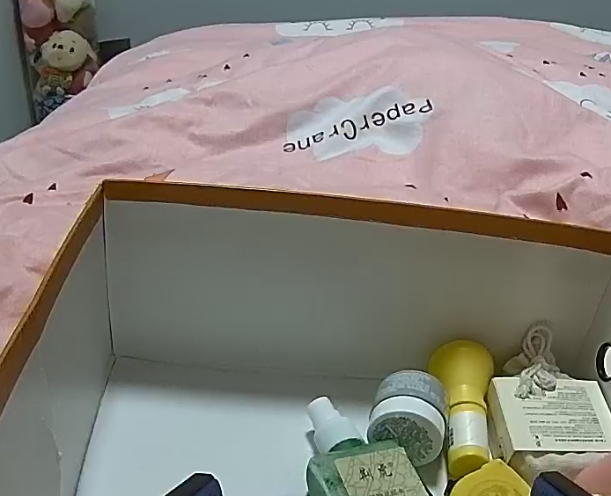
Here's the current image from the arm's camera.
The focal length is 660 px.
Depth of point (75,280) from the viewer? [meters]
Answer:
0.289 meters.
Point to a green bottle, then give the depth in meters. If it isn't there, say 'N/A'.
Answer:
(369,478), 0.280 meters
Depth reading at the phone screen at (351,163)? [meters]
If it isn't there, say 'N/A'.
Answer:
N/A
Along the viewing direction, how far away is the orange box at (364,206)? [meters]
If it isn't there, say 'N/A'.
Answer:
0.334 meters.
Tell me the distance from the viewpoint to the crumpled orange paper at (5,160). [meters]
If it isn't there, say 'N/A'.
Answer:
N/A
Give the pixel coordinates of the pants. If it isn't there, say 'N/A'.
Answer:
N/A
